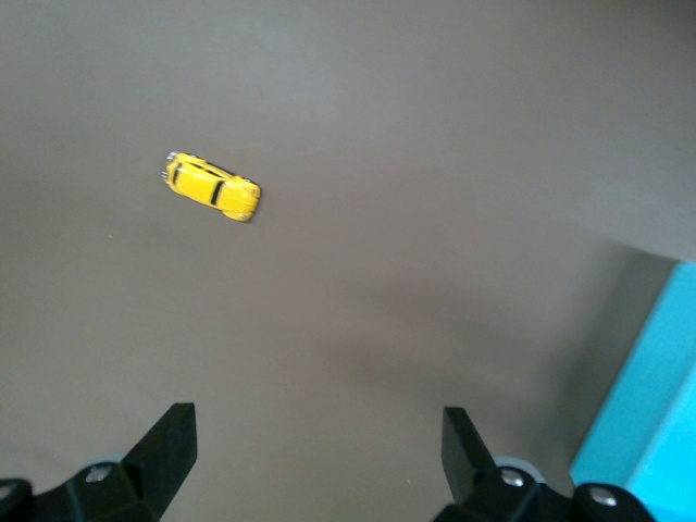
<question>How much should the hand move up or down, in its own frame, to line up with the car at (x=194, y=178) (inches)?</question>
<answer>4.6 in up</answer>
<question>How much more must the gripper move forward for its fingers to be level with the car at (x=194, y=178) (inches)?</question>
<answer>12.2 in</answer>
